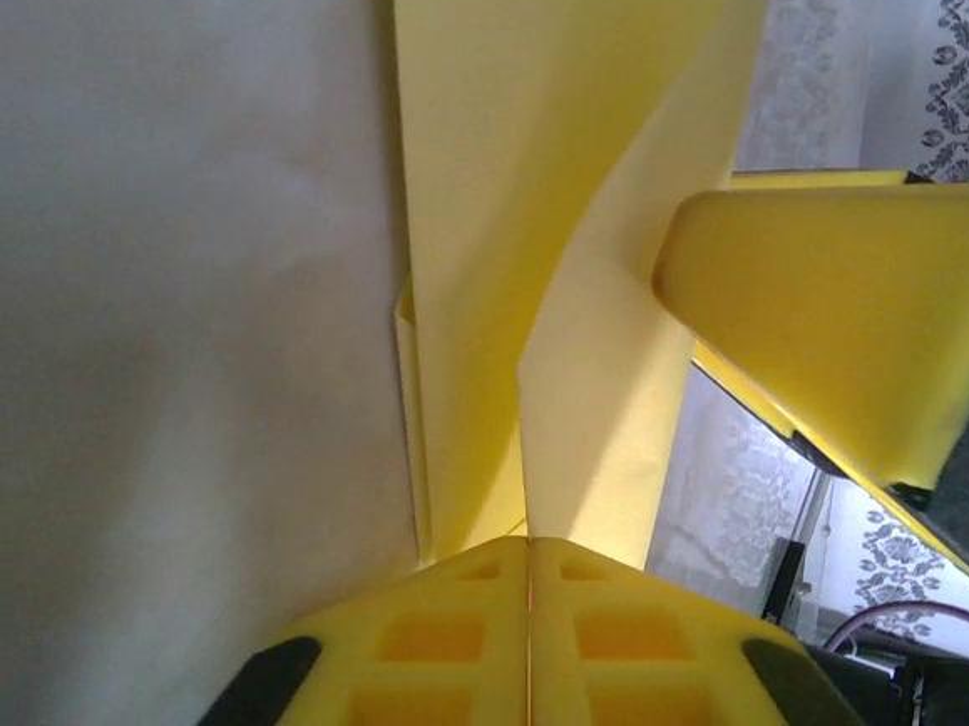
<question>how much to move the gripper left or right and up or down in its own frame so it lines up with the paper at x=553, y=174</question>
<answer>0.3 centimeters to the right; 5.0 centimeters up.</answer>
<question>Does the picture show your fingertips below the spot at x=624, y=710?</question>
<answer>No.</answer>
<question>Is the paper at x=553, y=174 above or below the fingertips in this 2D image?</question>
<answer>Above.</answer>
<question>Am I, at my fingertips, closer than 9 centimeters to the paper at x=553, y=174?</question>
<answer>Yes.</answer>
